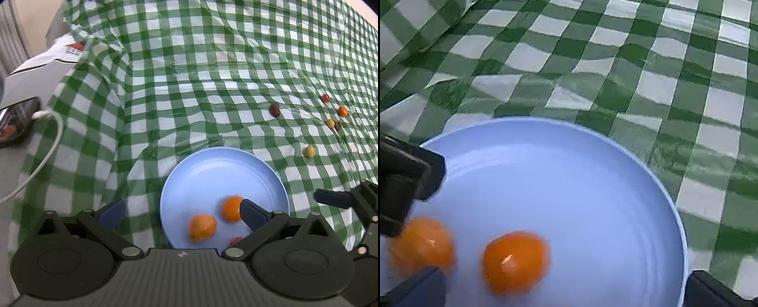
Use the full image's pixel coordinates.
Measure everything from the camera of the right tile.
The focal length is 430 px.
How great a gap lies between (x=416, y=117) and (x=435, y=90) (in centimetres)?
2.9

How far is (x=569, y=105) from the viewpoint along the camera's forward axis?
13.40 inches

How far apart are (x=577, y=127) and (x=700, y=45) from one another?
0.188 metres

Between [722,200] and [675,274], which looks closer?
[675,274]

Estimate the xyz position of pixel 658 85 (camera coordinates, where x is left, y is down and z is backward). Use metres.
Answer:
(-0.077, -0.060, -0.365)

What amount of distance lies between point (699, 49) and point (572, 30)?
0.420 feet

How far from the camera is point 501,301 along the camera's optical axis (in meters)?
0.233

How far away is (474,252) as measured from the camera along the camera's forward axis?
253 millimetres

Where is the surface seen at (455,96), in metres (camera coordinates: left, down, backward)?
(0.091, -0.047, -0.339)

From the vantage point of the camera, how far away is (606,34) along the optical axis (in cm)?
42.1

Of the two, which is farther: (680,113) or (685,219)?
(680,113)

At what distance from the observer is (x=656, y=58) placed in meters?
0.390

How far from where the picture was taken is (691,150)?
31.3 cm

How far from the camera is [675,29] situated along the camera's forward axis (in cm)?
42.5

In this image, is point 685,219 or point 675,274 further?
point 685,219

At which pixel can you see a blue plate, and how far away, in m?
(570, 156), 0.296 m

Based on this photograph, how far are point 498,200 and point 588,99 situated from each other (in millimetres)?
118

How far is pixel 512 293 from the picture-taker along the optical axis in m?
0.233
